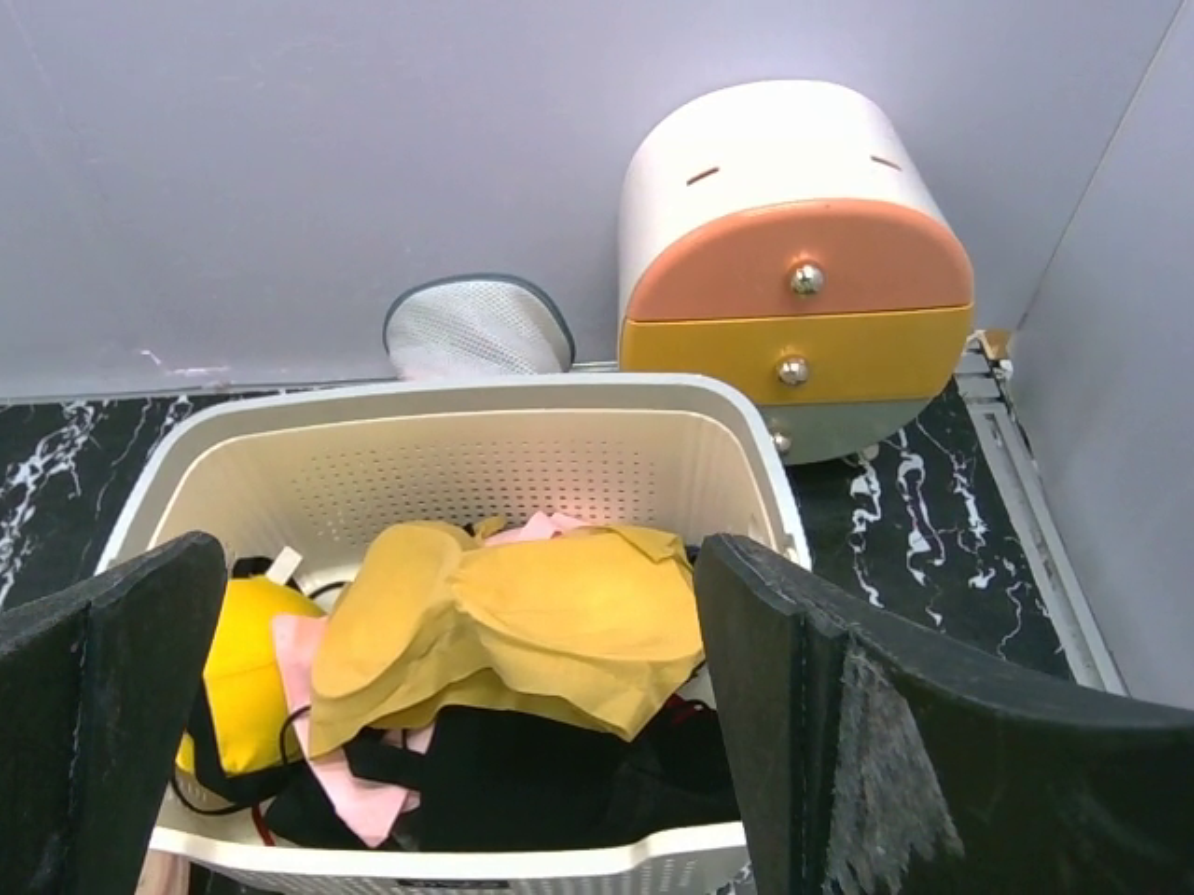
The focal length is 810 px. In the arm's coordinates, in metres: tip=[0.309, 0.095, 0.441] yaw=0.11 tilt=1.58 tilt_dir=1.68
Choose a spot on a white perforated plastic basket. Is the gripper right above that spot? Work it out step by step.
White perforated plastic basket: pixel (293, 470)
Spot straight below the gripper: below the picture
Error right in the picture ~ -0.170 m
Error up in the picture ~ 0.267 m
Picture right, in the arm's axes = (cos(yaw), sin(yaw)) = (cos(0.11), sin(0.11)) = (0.994, 0.110)
Picture up, in the arm's axes = (-sin(yaw), cos(yaw)) = (-0.110, 0.994)
Move = error right * picture right + error up * picture up = -0.170 * (0.994, 0.110) + 0.267 * (-0.110, 0.994) = (-0.198, 0.247) m
New position = tip + move = (0.309, 0.095) + (-0.198, 0.247) = (0.111, 0.342) m
Length of the move = sqrt((-0.198)**2 + 0.247**2) = 0.317 m
Lined up (within 0.02 m)? 0.317 >= 0.02, so no
